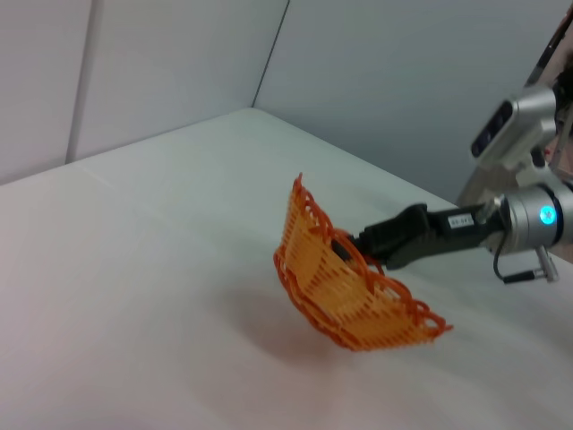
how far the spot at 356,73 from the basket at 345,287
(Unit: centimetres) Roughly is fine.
53 cm or so.
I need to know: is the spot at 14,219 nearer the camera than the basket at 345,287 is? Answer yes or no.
no
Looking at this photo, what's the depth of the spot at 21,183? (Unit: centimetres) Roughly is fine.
Depth: 45 cm.
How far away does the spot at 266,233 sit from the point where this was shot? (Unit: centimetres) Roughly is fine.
I'd estimate 52 cm.
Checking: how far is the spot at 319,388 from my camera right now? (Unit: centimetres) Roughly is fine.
37 cm or so.
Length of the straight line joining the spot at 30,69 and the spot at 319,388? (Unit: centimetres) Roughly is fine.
Roughly 31 cm.
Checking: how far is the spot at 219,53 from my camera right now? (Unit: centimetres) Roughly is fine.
Approximately 67 cm.
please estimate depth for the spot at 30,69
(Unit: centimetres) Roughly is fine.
That's 41 cm.
